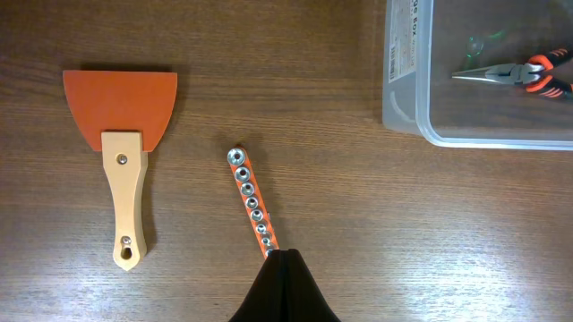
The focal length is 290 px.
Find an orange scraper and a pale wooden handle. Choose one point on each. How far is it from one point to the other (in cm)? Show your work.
Orange scraper: pixel (120, 101), depth ≈ 25.5 cm
Pale wooden handle: pixel (124, 156), depth ≈ 26.0 cm
Offset across the image ≈ 4.8 cm
Depth offset = 26.0 - 25.5 = 0.5 cm
Total distance = sqrt(offset across the image^2 + depth offset^2) = sqrt(4.8^2 + 0.5^2) = 4.8 cm
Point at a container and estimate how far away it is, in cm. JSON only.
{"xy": [448, 37], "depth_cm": 27.4}
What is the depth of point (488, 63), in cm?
27.8
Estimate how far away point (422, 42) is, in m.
0.179
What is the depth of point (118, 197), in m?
0.262
